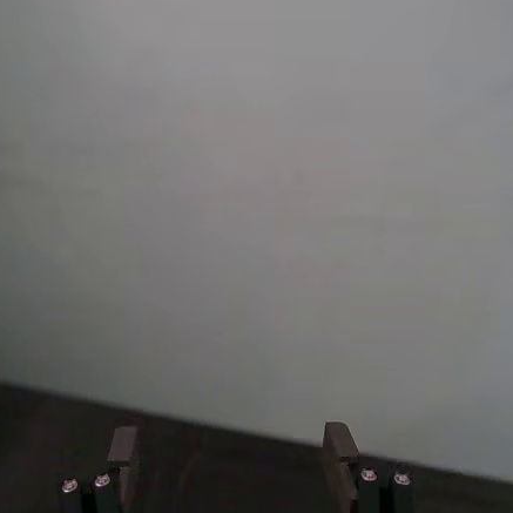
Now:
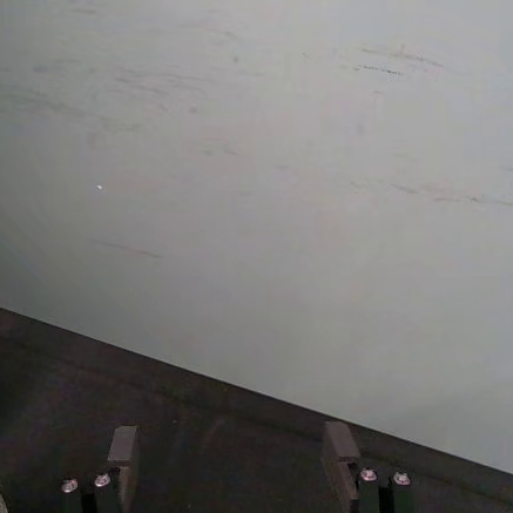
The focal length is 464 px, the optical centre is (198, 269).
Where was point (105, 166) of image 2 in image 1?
[68, 230]
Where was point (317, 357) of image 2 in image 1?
[294, 390]
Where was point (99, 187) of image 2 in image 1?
[64, 250]
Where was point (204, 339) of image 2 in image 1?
[183, 387]
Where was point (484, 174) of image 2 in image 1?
[415, 197]
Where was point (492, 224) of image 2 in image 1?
[431, 242]
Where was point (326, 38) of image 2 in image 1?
[257, 94]
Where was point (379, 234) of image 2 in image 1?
[332, 263]
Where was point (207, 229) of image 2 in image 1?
[172, 278]
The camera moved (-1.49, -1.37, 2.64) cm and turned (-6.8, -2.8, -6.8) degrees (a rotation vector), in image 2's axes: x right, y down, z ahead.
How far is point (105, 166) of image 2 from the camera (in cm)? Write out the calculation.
Same point in image 1: (68, 230)
Lens distortion: small
Without the rotation = (68, 230) rotated by (6.8, 2.8, 6.8) degrees = (99, 161)
Shift in x = 99 - 105 = -6 px, too small to triangulate
Depth by eye ≈ 67.5 cm
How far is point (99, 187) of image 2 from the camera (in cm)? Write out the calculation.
Same point in image 1: (64, 250)
Lens distortion: small
Without the rotation = (64, 250) rotated by (6.8, 2.8, 6.8) degrees = (93, 181)
Shift in x = 93 - 99 = -6 px, too small to triangulate
Depth by eye ≈ 69.3 cm
